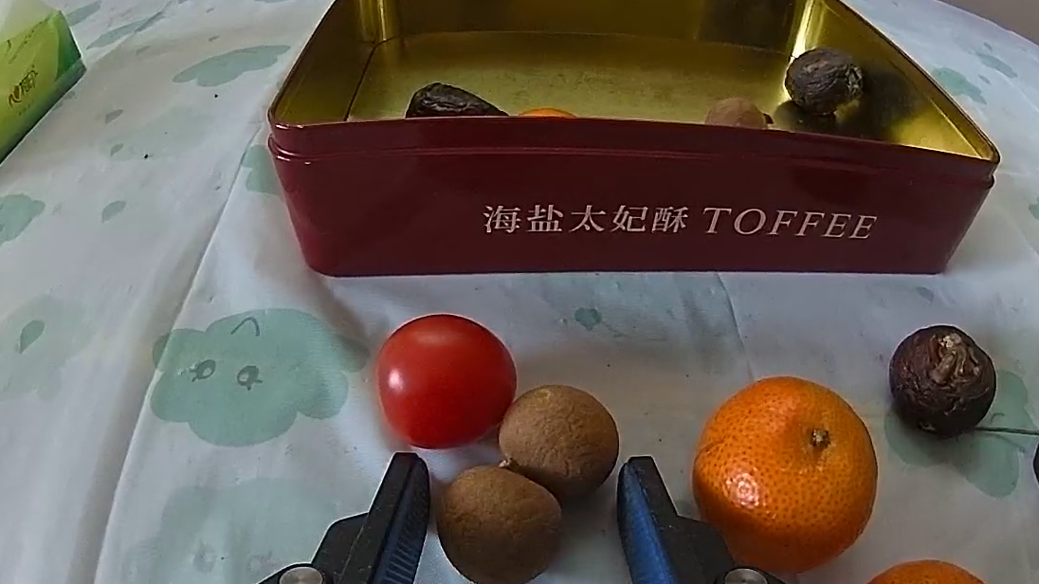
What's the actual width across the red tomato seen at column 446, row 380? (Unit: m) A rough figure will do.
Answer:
approx. 0.03 m
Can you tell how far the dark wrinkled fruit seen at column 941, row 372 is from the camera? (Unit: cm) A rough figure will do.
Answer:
approx. 13 cm
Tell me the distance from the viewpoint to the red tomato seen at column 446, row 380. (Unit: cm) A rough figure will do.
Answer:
approx. 12 cm
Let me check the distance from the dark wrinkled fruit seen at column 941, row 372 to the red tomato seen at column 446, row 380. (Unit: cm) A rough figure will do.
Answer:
approx. 13 cm
